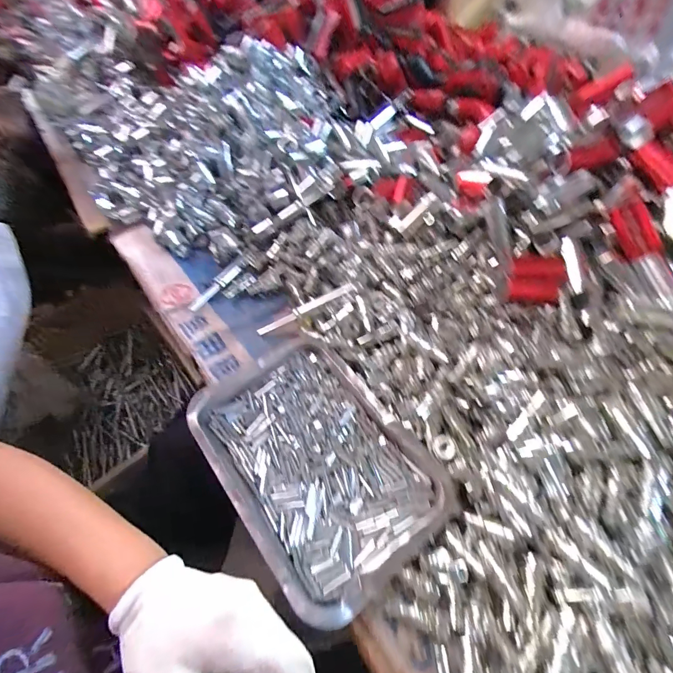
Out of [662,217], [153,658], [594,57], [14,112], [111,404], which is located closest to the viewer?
[153,658]

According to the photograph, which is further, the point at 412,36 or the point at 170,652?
the point at 412,36

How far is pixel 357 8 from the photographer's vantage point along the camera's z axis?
2.750 ft

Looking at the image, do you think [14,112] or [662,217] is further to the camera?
[14,112]

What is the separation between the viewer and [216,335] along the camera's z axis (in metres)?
0.50

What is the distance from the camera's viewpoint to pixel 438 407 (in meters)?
0.39

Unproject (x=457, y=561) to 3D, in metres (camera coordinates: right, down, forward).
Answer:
(0.100, 0.187, 0.314)

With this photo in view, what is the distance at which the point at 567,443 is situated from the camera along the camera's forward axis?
333mm

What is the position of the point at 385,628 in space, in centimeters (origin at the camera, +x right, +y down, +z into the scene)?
(4.0, 24.7, 31.9)

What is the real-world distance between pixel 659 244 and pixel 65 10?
1.67 m

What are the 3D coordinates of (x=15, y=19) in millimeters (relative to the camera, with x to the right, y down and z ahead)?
(-1156, -1140, 1297)

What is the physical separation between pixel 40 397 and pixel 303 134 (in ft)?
2.44

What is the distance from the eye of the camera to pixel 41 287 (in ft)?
3.19

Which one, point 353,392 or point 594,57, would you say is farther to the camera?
point 594,57

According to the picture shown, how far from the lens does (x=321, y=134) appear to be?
63.4 cm

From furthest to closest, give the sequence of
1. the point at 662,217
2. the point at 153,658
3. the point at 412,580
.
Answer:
the point at 662,217
the point at 412,580
the point at 153,658

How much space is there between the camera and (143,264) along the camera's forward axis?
58.8cm

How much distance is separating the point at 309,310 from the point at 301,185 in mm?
211

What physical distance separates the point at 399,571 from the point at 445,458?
0.353 ft

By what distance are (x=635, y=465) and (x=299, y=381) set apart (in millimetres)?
326

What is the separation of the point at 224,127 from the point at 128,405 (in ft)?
2.24

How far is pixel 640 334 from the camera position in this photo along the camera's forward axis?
1.211 ft

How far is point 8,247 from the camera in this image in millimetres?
633
